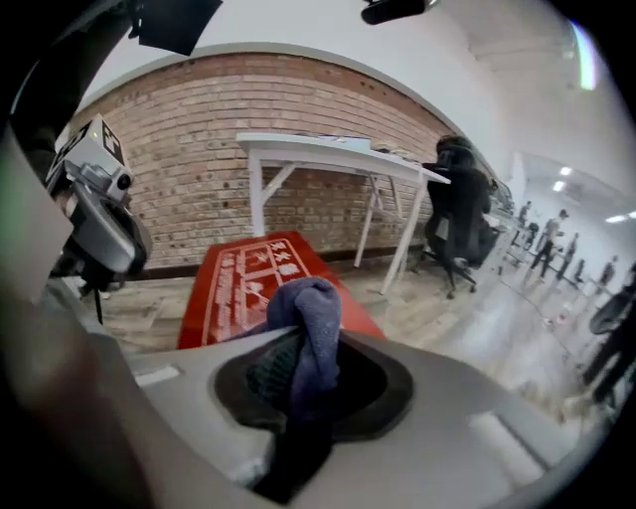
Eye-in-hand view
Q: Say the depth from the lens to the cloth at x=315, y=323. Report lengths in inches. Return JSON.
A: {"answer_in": 3.5}
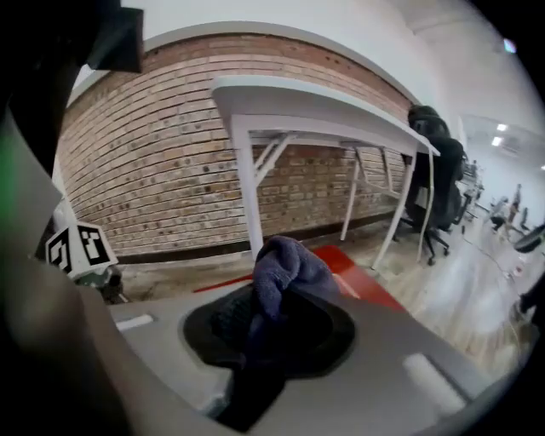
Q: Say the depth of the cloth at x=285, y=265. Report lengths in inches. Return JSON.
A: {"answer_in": 3.7}
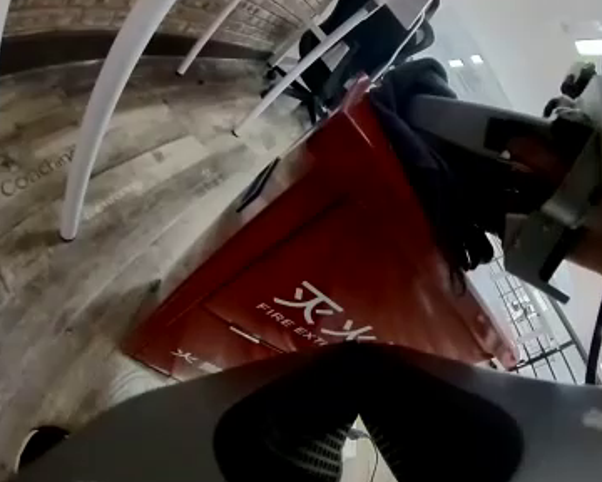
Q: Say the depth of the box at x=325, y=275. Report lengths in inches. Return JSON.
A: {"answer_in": 7.4}
